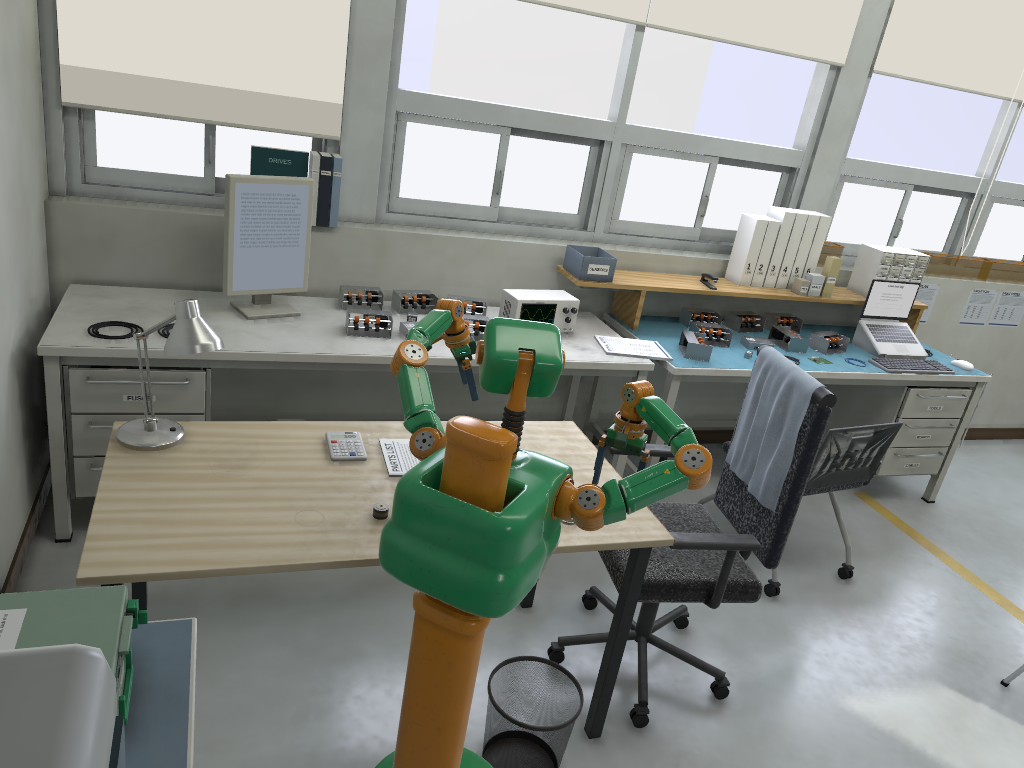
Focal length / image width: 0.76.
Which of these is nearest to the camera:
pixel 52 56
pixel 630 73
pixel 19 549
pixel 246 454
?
pixel 246 454

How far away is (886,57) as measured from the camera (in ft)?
12.901

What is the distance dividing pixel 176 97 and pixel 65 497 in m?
1.535

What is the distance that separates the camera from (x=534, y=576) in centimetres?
146.1

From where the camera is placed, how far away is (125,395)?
2643 mm

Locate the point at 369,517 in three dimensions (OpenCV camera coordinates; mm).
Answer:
(-352, 330, 1942)

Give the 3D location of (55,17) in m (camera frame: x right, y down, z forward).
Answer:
(-1.621, -1.301, 2.792)

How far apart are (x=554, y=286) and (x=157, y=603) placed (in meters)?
2.162

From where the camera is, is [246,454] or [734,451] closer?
[246,454]

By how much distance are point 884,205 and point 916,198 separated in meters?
0.258

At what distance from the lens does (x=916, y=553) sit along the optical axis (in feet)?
12.160

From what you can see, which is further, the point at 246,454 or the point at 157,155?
the point at 157,155

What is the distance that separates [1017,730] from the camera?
269.2cm

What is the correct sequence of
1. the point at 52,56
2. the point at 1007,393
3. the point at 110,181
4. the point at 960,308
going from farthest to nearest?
1. the point at 1007,393
2. the point at 960,308
3. the point at 110,181
4. the point at 52,56

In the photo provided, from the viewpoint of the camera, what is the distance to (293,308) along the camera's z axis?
3.136m

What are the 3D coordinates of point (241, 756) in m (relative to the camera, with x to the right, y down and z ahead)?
(-0.724, 0.997, 2.105)

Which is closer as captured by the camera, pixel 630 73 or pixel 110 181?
pixel 110 181

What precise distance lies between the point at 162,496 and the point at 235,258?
1.292m

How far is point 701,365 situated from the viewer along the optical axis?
3362 millimetres

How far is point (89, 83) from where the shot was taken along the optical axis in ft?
9.483

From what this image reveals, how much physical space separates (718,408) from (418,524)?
129.37 inches

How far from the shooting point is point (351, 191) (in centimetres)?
337.2

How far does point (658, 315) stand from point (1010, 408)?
293.0cm
